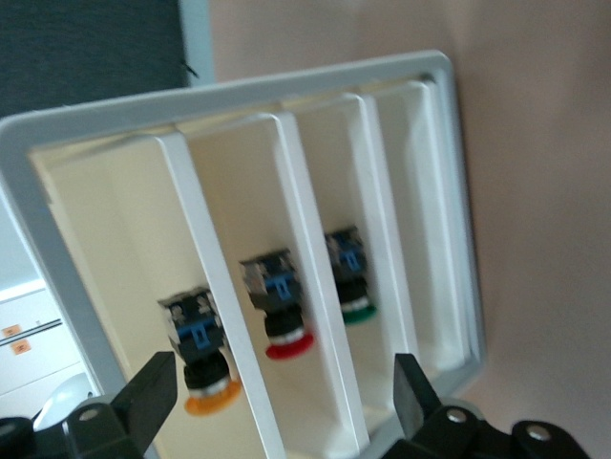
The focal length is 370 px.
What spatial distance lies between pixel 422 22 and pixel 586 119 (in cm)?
14.6

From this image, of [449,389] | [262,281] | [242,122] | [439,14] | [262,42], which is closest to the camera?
[242,122]

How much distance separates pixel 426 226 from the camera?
332 mm

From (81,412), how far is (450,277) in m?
0.294

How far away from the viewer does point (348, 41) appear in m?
0.368

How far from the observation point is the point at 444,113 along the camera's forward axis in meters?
0.290

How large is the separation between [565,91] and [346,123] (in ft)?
0.466

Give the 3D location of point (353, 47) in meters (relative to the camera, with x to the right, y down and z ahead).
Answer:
(0.045, -0.185, 0.366)

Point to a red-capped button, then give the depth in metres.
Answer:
[278, 311], 0.275 metres

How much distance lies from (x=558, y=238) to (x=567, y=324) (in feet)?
0.225

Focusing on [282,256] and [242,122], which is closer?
[242,122]

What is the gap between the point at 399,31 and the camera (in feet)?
1.044

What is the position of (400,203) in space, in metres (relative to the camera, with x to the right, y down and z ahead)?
(0.086, -0.029, 0.348)

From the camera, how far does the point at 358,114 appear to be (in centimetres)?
25.6

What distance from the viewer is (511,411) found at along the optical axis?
34.5 centimetres

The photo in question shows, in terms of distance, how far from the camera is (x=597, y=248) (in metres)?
0.247

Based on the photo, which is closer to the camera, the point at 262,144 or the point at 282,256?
the point at 262,144

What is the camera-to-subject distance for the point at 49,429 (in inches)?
4.20
